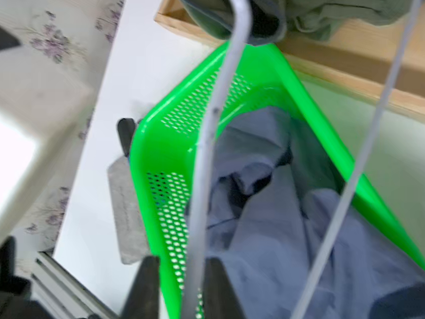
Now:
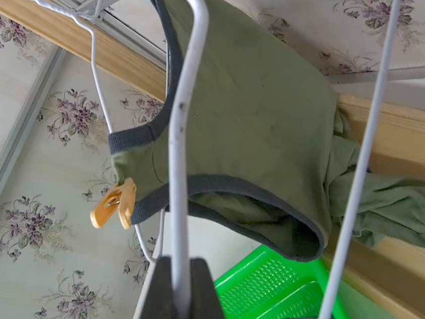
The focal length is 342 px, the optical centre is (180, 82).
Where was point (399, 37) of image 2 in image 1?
out of view
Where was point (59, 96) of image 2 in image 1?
out of view
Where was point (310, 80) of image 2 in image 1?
out of view
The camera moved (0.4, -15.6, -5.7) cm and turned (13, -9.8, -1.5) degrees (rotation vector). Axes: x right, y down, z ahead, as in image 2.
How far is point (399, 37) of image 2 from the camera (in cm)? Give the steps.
In image 1: out of view, so can't triangulate
Depth ≈ 52.6 cm
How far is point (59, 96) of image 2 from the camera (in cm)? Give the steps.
In image 1: out of view, so can't triangulate
Depth ≈ 75.9 cm
